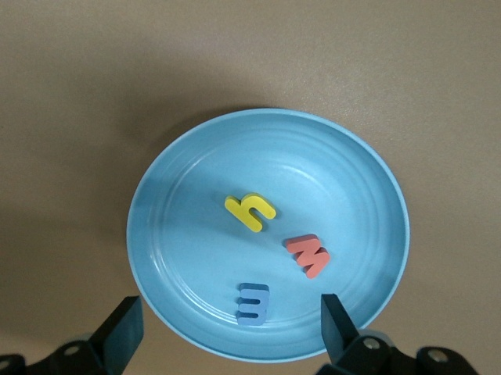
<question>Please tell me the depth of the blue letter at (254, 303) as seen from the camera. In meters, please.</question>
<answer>The camera is 0.243 meters from the blue letter at (254, 303).</answer>
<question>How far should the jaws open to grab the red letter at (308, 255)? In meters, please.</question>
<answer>Something like 0.023 meters.</answer>
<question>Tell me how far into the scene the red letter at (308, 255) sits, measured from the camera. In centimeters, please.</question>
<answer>Looks like 22.7 centimeters.</answer>
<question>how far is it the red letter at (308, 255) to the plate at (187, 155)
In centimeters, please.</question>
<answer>That's roughly 11.4 centimeters.</answer>
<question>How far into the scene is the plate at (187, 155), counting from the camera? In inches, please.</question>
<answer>It's 8.0 inches away.</answer>
